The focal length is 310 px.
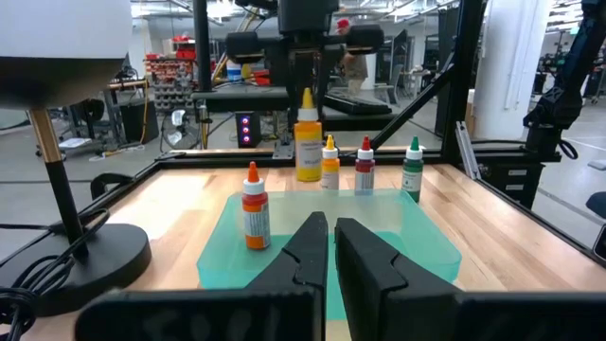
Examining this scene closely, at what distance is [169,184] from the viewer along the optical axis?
0.689 metres

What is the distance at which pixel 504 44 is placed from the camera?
11.032 feet

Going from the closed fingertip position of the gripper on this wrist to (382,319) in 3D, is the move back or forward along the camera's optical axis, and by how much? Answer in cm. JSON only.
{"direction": "back", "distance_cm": 4.8}

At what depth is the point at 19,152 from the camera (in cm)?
377.2

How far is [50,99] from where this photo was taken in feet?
1.032

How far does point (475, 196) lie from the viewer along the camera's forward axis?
0.603 m

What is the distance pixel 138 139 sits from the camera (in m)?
4.170

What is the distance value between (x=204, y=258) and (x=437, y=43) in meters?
4.787

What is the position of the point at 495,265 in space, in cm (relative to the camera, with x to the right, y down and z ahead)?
(25.7, 12.4, 41.0)

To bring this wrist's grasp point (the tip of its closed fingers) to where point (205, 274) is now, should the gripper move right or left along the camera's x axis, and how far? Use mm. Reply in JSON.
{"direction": "left", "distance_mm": 112}

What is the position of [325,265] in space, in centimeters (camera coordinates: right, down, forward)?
(0.4, 2.1, 6.9)

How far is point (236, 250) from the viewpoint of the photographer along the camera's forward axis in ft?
1.419

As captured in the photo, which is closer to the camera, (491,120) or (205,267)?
(205,267)

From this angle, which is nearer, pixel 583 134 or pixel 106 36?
pixel 106 36

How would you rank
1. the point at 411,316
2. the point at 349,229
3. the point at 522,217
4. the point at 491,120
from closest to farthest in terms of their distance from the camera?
the point at 411,316
the point at 349,229
the point at 522,217
the point at 491,120

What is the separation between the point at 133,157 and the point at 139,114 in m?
0.735

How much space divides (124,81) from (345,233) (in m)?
4.535

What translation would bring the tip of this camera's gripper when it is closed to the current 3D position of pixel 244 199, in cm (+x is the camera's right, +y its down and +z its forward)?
(-9.4, 1.7, 31.4)

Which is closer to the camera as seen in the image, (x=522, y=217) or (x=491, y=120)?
(x=522, y=217)

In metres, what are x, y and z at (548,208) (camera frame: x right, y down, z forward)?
(1.770, 0.257, 2.208)

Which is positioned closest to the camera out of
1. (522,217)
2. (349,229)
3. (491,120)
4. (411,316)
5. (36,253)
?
(411,316)

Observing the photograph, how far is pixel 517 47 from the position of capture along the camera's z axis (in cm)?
327.3

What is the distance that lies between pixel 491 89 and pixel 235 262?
4039 mm

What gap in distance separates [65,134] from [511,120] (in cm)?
577.2

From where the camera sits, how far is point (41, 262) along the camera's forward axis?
1.193ft

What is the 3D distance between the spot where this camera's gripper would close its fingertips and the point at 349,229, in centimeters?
1.9

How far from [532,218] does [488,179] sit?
335 millimetres
